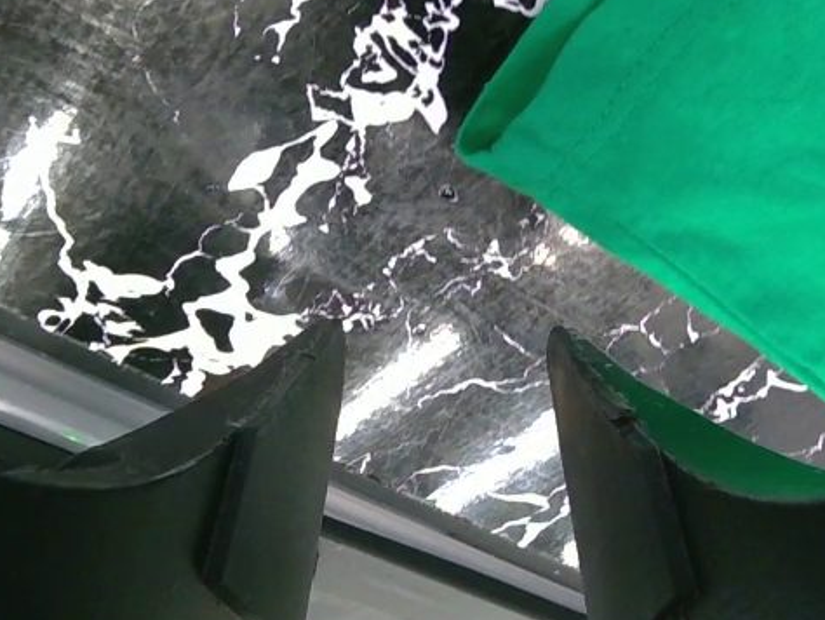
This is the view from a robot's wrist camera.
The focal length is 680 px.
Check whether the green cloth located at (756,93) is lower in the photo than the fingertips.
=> no
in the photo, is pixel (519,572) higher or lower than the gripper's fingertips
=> lower
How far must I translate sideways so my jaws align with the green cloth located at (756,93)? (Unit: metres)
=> right by 0.061
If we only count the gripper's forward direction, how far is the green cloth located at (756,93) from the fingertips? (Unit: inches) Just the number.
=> 1.2
